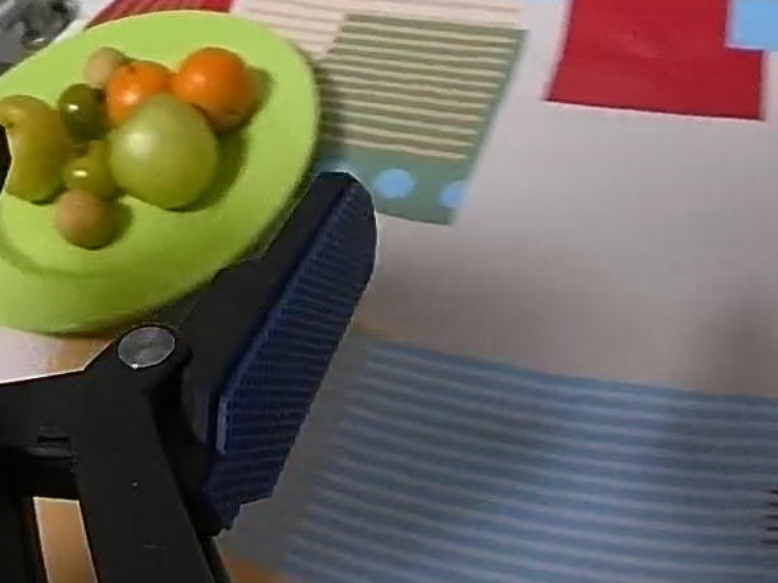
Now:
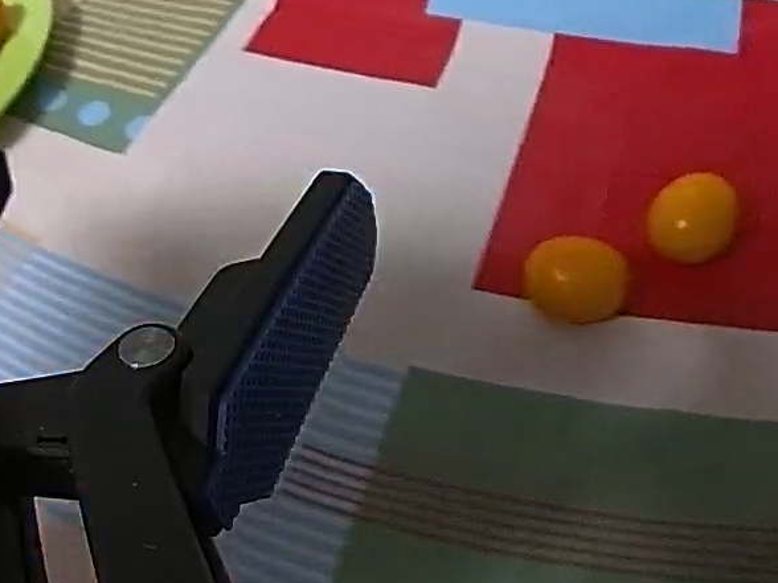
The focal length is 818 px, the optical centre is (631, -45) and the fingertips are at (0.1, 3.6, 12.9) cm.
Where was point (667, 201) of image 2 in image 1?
out of view
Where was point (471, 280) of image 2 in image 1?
out of view
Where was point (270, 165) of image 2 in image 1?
[618, 220]
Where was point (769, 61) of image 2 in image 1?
out of view
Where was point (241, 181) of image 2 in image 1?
[598, 238]
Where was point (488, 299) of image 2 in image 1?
out of view
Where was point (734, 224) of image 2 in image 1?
out of view
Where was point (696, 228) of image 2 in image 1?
out of view
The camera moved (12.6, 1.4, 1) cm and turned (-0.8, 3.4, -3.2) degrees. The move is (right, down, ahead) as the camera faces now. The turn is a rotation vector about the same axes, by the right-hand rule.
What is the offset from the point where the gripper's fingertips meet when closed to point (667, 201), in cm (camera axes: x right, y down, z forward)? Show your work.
Match in image 1: out of view, so can't triangulate
Depth ≈ 28.9 cm
Right of the camera ≈ 1.3 cm
Down from the camera ≈ 9.0 cm
From the fingertips = (right, down, depth) − fingertips = (1.3, 9.0, 28.9) − (0.1, 3.6, 12.9) = (1.2, 5.4, 16.0) cm
Between the fingers? no
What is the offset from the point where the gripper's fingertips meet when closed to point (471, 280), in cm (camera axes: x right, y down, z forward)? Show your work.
Match in image 1: out of view, so can't triangulate
Depth ≈ 27.9 cm
Right of the camera ≈ -5.9 cm
Down from the camera ≈ 11.9 cm
From the fingertips = (right, down, depth) − fingertips = (-5.9, 11.9, 27.9) − (0.1, 3.6, 12.9) = (-6.0, 8.3, 15.0) cm
Between the fingers? no
